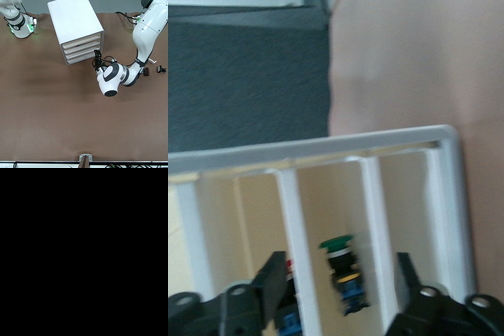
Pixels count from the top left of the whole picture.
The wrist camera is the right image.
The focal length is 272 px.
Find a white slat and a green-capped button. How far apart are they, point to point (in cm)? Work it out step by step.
White slat: at (372, 231), depth ≈ 23.0 cm
Green-capped button: at (344, 273), depth ≈ 28.5 cm
Gap across the image ≈ 6.2 cm
Depth gap = 28.5 - 23.0 = 5.5 cm
Distance = √(gap across the image² + depth gap²) = √(6.2² + 5.5²) = 8.3 cm
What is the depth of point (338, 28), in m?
0.517
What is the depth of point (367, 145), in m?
0.216
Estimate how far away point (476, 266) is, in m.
0.250
